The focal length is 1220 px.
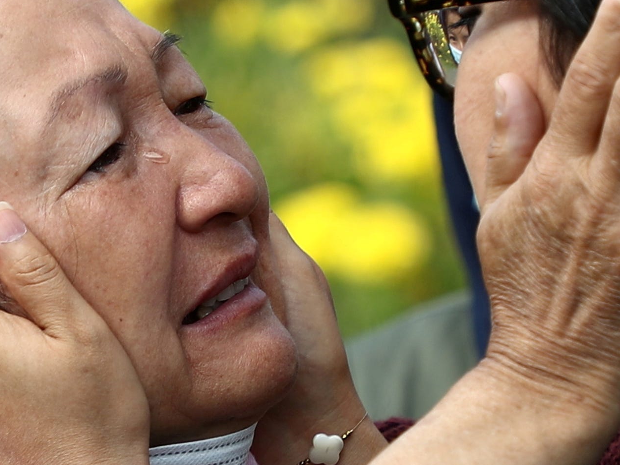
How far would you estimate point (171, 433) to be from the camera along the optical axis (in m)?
2.15

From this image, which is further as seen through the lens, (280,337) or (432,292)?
(432,292)

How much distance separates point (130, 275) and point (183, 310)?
0.14 meters

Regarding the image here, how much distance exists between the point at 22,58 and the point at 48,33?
0.07 metres

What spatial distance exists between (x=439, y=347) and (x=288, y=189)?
54.0 inches

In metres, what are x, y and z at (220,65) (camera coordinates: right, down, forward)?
(-0.43, -0.80, 5.89)

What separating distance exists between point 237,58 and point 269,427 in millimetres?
3582

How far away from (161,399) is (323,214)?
117 inches

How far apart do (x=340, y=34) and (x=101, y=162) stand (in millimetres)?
4359

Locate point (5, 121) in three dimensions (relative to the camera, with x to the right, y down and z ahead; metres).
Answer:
(-0.50, -0.18, 1.99)

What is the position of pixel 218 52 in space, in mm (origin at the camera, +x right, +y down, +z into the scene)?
(-447, -872, 5948)

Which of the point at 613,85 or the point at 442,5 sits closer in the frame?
the point at 613,85

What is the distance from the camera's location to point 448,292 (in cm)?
556

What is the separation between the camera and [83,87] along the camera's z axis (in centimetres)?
204

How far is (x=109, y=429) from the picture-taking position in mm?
1925

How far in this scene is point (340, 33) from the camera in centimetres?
626

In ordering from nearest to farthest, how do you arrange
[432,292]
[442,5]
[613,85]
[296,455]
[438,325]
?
[613,85], [442,5], [296,455], [438,325], [432,292]

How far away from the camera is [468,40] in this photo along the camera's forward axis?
7.01 ft

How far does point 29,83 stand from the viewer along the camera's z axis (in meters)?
2.00

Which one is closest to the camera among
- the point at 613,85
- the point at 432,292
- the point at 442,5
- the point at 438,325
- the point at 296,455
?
the point at 613,85

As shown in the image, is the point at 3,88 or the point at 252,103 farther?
the point at 252,103

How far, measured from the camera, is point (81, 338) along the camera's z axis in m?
1.94

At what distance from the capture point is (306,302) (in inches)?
101
